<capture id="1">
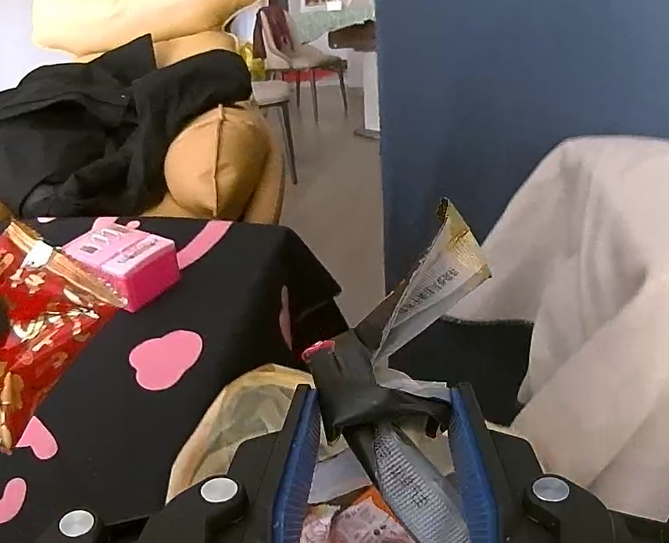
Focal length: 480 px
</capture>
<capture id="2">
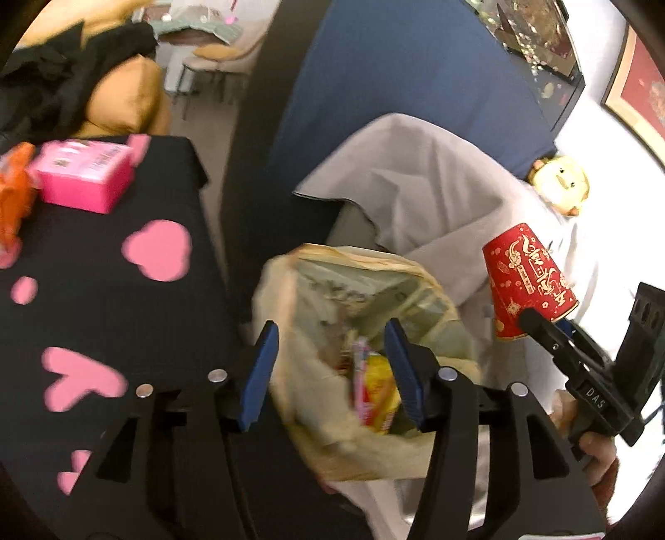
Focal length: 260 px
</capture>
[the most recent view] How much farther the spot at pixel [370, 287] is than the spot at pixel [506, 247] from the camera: 0.096 m.
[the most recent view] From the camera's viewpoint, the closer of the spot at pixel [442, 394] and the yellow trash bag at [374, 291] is the spot at pixel [442, 394].
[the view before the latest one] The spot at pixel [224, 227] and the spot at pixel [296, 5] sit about 5.962 m from each other.
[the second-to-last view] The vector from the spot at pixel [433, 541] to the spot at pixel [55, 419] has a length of 0.333 m.
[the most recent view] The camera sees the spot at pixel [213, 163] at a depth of 1.258 m.
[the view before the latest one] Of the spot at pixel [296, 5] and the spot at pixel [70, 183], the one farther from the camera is the spot at pixel [296, 5].
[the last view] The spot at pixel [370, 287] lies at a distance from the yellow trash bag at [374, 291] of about 0.008 m.
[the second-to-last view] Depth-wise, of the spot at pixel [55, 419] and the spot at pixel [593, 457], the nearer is the spot at pixel [593, 457].
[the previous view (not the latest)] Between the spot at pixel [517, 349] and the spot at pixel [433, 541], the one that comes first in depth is the spot at pixel [433, 541].
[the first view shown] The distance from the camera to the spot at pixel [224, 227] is 0.597 m.
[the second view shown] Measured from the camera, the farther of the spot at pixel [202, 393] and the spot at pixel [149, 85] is the spot at pixel [149, 85].
